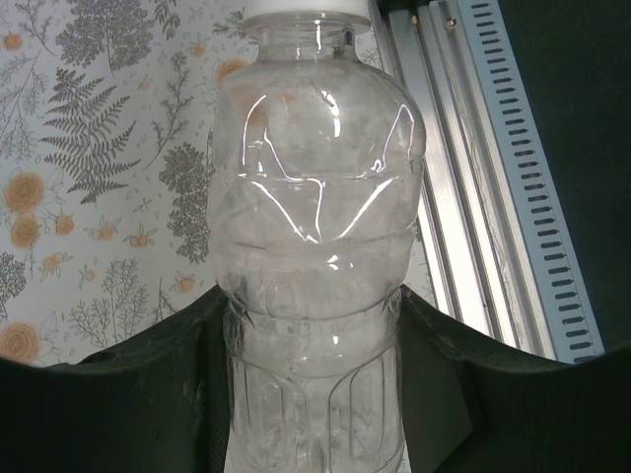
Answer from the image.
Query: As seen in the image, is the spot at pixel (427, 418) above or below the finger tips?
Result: below
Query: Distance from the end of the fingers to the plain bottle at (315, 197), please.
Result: 7.0 cm
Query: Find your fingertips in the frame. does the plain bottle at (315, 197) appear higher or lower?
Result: higher
